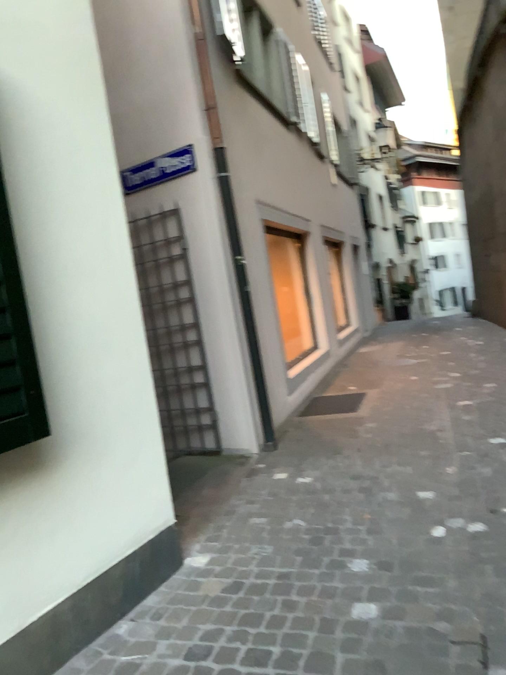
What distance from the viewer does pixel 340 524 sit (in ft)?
10.2

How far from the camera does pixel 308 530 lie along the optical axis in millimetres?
3080

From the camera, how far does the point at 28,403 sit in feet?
6.66

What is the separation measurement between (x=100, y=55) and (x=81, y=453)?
1928 millimetres

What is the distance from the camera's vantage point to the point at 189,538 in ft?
10.4

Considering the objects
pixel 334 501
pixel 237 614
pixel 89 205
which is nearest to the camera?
pixel 237 614

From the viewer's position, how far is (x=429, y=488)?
3441 mm

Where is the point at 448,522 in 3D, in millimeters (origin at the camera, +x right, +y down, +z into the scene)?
(1035, 1012, 2977)

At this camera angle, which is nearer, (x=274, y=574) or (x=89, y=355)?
(x=89, y=355)

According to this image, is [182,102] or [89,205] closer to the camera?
[89,205]

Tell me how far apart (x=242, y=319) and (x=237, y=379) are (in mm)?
501

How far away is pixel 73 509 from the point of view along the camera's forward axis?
2.29 m

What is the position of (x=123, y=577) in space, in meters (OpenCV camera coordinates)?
(-0.56, 1.08, 2.47)

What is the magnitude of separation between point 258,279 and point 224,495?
183 cm

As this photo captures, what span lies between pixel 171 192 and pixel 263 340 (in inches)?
58.6

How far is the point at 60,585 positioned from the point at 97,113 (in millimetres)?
2057

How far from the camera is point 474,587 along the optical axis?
7.80 ft

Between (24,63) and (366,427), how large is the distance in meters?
3.78

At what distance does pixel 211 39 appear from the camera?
15.0 feet

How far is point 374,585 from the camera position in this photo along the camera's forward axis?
247 cm

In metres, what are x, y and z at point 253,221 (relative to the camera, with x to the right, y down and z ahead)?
(0.01, -0.92, 4.77)

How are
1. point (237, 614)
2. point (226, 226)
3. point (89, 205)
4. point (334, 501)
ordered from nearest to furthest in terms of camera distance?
point (237, 614) → point (89, 205) → point (334, 501) → point (226, 226)
